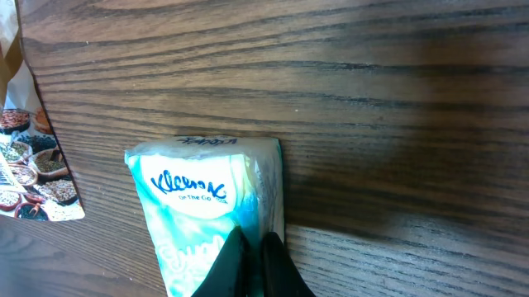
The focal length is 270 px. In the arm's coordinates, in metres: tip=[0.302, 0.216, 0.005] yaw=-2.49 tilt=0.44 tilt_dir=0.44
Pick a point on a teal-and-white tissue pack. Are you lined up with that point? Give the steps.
Teal-and-white tissue pack: at (208, 178)
Spot straight below the gripper: (261, 245)
Offset right in the picture ≈ -0.016 m
Offset up in the picture ≈ 0.025 m
Picture right, in the arm's axes = (cos(yaw), sin(yaw)) = (cos(-2.49), sin(-2.49)) = (-0.795, -0.606)
Picture up, in the arm's axes = (-sin(yaw), cos(yaw)) = (0.606, -0.795)
Move = offset right * picture right + offset up * picture up = -0.016 * (-0.795, -0.606) + 0.025 * (0.606, -0.795) = (0.028, -0.010) m
Target = tip + move = (0.302, 0.216) + (0.028, -0.010) = (0.330, 0.206) m
Length of the move = sqrt(0.028^2 + (-0.010)^2) = 0.030 m
Lined up (within 0.02 m)? 0.030 >= 0.02, so no
